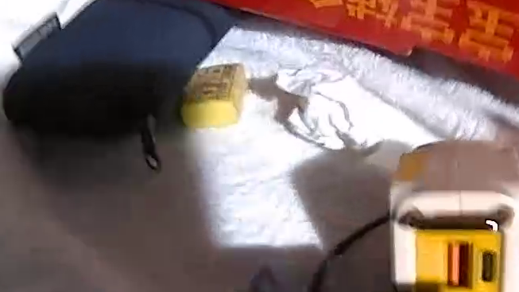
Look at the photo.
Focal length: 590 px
From the camera's angle, does the yellow eraser head right if it's pushed at the charger?
Yes
If detections are sorted by top-left-origin y in descending order, which comes first, the charger or the yellow eraser?
The charger
For someone facing the lens head-on, which arm, left or right, could reach the red box located at (469, 13) without crossing their body?
Left
Suppose the picture is drawn on a screen starting at its top row. Which shows up first, the yellow eraser or the charger?
The yellow eraser
With only the camera's flash as light, would the yellow eraser receive less flash light than the charger?
Yes
After turning the image 90 degrees counterclockwise, is the charger above or below the yellow eraser?
Above
